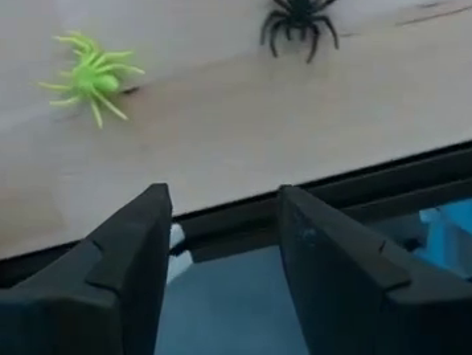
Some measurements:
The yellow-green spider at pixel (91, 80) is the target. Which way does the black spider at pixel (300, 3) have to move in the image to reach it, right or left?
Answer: Left
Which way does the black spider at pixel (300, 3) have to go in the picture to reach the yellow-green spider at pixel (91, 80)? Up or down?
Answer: Down
